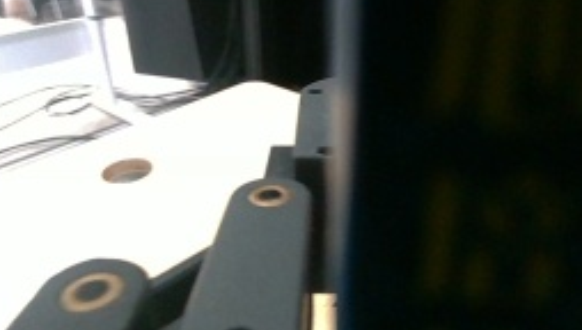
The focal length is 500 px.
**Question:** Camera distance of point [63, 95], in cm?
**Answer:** 229.5 centimetres

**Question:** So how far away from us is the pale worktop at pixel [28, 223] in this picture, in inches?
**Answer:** 17.2 inches

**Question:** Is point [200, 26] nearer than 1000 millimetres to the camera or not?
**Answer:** no

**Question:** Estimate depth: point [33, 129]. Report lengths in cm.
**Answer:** 202.5 centimetres

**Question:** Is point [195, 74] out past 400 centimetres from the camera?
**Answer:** no

